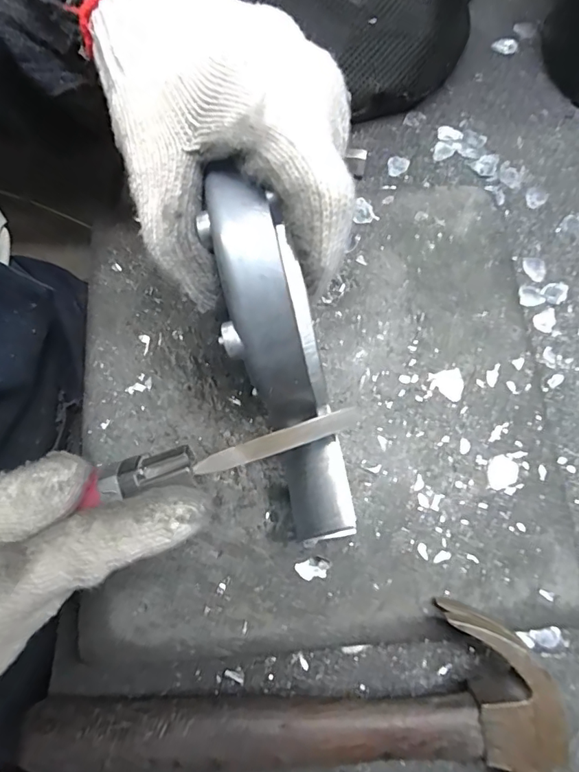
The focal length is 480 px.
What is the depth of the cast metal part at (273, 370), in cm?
20.7
